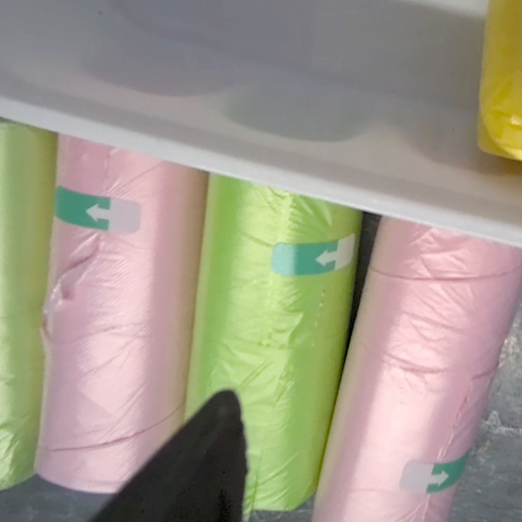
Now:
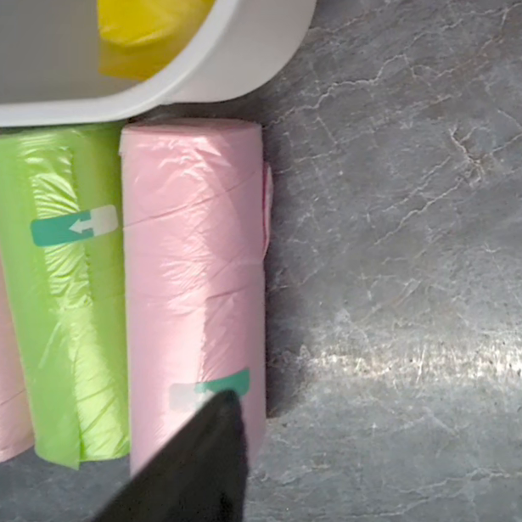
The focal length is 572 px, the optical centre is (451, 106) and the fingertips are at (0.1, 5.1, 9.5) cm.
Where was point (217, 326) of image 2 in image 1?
[457, 408]
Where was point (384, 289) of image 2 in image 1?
out of view
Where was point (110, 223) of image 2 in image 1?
[349, 257]
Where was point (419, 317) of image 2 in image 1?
out of view
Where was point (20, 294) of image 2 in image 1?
[222, 317]
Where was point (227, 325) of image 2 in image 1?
[467, 408]
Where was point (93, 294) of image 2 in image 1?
[314, 335]
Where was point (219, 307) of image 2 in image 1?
[474, 388]
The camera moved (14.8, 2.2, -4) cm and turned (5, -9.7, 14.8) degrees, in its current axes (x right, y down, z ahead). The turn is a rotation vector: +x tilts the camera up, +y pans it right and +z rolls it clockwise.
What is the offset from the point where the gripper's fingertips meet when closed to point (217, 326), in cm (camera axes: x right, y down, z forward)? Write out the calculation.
Same point in image 1: (457, 408)
Lens distortion: small
With the camera's turn undone = (457, 408) rotated by (-5, 9.7, -14.8) degrees = (648, 459)
Shift in x = 648 - 217 = 431 px
Pixels from centre = 648 - 451 = 197 px
Depth = (focal length * move right - pixels from centre * move ahead) / shift = (572 * 14.8 - 197 * (-4)) / 431 = (8465.6 - (-788)) / 431 = 9253.6 / 431 = 21.5 cm
Right of the camera: about -8.8 cm
Down from the camera: about 7.7 cm
From the fingertips = (right, down, depth) - fingertips = (-8.8, 7.7, 21.5) - (0.1, 5.1, 9.5) = (-8.9, 2.6, 12.0) cm
Would closing now pinch that exact spot? no
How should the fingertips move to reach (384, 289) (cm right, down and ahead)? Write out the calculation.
Same point in image 1: out of view, so can't triangulate
Depth: about 23.7 cm
Right of the camera: about -2.8 cm
Down from the camera: about 7.1 cm
From the fingertips = (right, down, depth) - fingertips = (-2.8, 7.1, 23.7) - (0.1, 5.1, 9.5) = (-2.9, 2.0, 14.2) cm
Would closing now pinch that exact spot? no
